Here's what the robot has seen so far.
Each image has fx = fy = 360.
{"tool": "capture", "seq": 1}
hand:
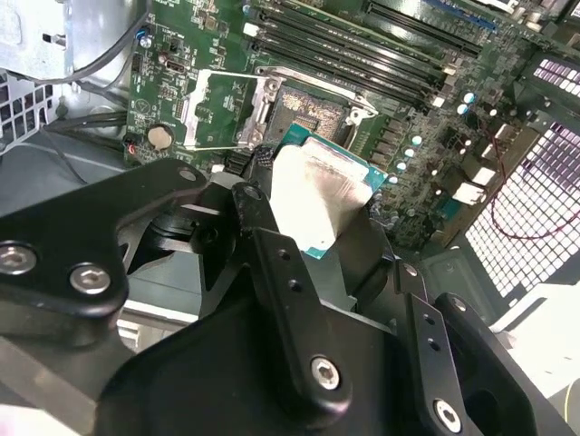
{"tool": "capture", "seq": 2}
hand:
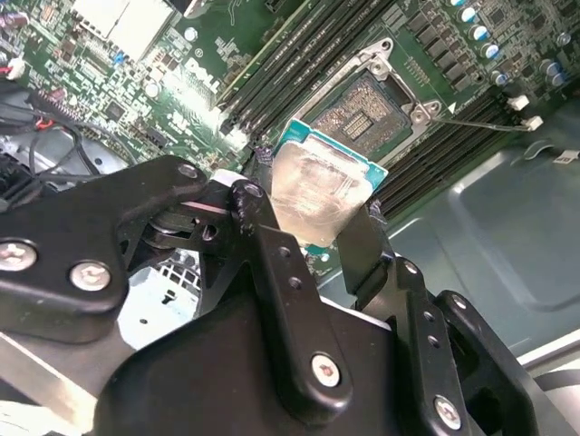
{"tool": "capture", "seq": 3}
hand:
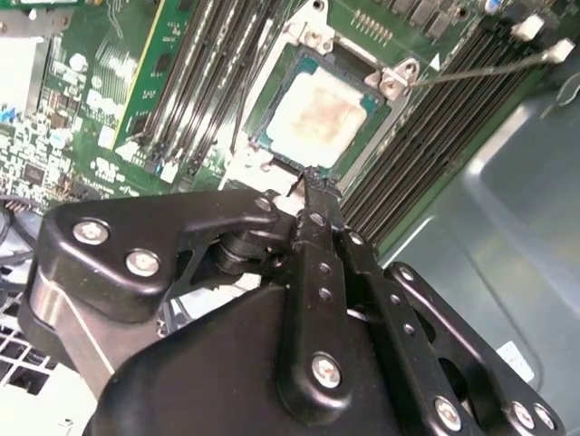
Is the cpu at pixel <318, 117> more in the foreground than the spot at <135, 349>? No.
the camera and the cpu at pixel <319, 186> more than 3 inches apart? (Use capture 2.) Yes.
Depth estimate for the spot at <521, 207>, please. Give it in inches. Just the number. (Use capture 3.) 6.6
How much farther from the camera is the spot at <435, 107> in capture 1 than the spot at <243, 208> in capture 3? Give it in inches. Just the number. 7.2
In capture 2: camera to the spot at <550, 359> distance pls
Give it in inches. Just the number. 6.5
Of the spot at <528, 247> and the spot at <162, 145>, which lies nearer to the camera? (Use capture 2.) spot at <528, 247>
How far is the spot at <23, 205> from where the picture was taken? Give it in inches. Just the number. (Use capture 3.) 8.9
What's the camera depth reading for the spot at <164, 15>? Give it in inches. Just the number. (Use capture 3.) 5.7
